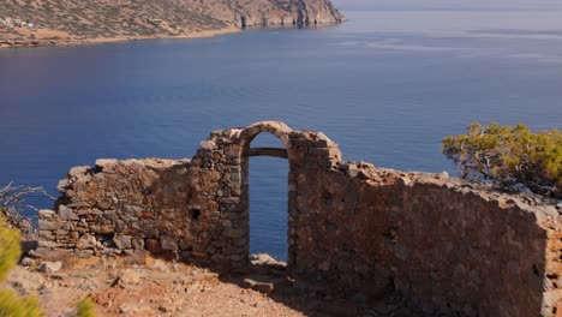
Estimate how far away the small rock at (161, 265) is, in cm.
1493.8
